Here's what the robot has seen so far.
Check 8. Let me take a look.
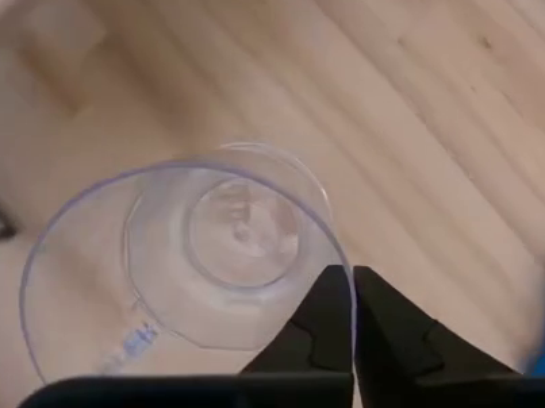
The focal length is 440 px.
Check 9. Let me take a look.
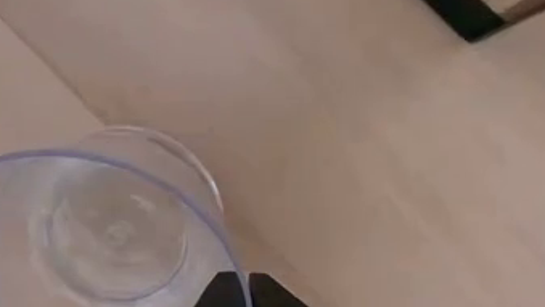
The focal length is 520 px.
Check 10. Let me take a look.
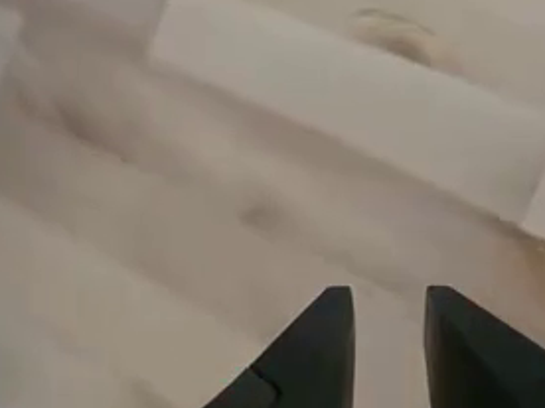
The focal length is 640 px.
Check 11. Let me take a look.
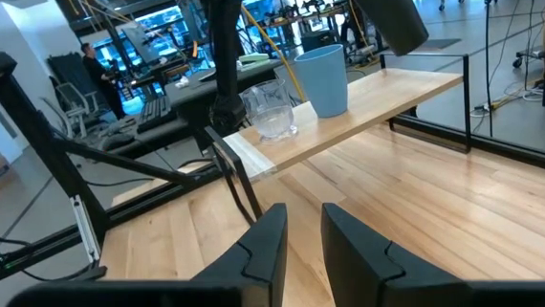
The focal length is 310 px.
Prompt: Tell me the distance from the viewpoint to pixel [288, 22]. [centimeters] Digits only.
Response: 418.2

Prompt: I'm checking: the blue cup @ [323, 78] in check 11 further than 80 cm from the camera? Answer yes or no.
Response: no

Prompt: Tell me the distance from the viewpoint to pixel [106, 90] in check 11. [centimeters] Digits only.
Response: 364.1

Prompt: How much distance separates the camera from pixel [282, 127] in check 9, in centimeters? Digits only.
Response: 18.2

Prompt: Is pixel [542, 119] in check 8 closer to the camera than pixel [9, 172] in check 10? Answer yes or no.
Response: yes

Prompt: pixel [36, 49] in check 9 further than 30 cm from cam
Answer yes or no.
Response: no

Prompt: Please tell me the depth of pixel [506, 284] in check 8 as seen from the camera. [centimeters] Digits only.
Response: 30.4

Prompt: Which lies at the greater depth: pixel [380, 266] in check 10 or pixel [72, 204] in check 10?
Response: pixel [72, 204] in check 10

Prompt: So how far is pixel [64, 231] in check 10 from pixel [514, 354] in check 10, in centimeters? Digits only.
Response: 28.7

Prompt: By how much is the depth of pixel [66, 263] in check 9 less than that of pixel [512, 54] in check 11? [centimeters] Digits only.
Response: 276.4

